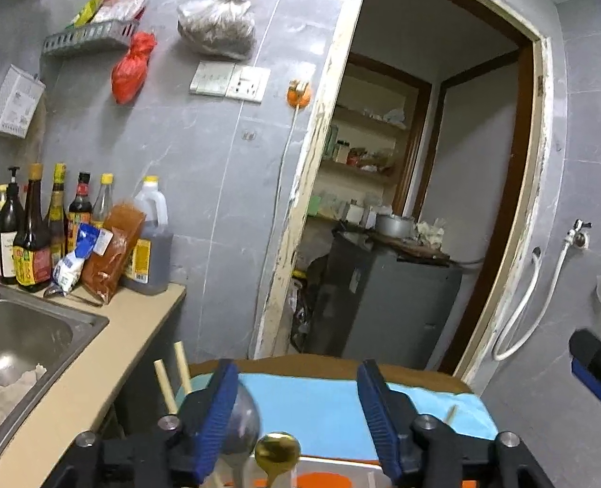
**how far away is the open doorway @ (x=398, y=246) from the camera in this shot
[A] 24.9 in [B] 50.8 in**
B

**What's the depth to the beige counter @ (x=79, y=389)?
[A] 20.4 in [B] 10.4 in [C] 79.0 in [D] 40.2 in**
B

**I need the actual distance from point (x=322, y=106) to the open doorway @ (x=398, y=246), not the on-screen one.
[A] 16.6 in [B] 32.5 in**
B

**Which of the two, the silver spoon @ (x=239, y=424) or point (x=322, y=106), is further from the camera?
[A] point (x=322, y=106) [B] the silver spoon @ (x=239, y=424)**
A

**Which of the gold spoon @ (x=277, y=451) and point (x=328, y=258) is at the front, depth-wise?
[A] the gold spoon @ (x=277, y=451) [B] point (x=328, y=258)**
A

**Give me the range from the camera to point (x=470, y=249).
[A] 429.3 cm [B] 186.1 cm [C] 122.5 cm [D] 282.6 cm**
C

